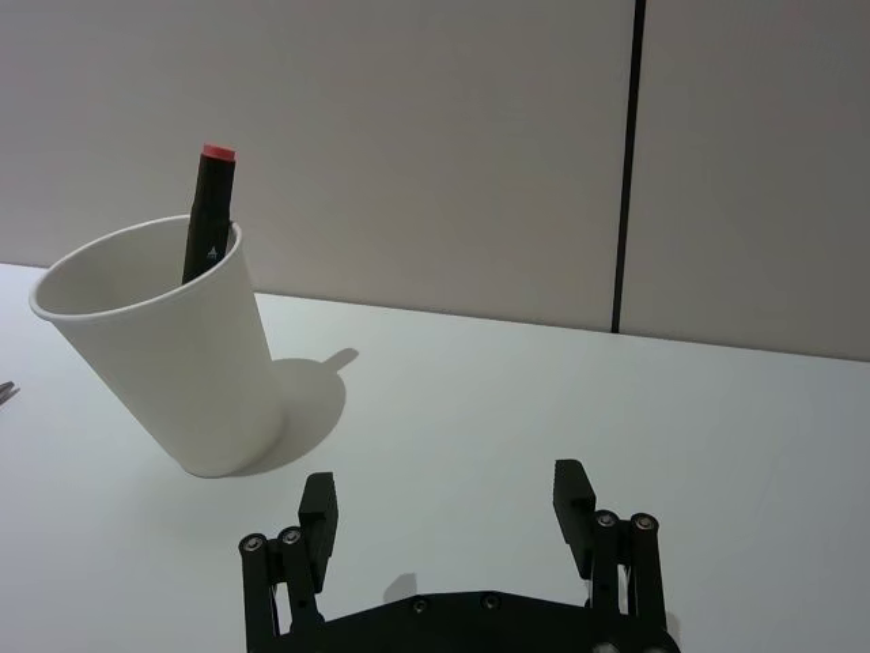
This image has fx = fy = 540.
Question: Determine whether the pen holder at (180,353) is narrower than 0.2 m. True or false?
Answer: True.

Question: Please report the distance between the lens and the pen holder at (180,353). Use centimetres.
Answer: Approximately 22.9 cm.

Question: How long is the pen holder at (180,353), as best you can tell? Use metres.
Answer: Approximately 0.137 m.

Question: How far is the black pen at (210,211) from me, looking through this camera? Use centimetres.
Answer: Approximately 24.5 cm.

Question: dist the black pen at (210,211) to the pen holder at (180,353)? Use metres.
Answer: Approximately 0.066 m.

